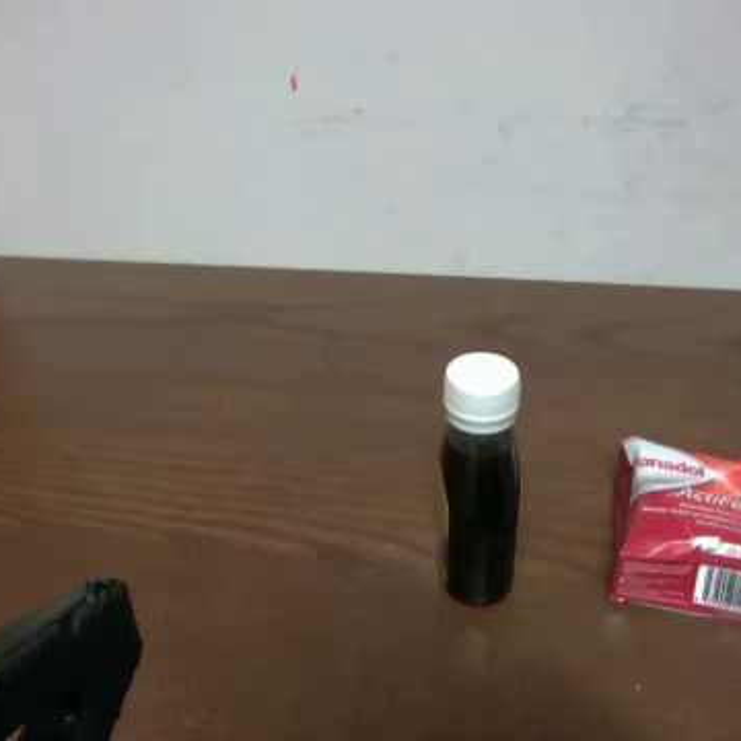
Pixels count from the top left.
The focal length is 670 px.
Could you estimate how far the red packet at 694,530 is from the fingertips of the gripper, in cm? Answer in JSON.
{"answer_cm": 22.8}

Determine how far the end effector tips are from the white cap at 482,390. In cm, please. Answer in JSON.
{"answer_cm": 15.8}

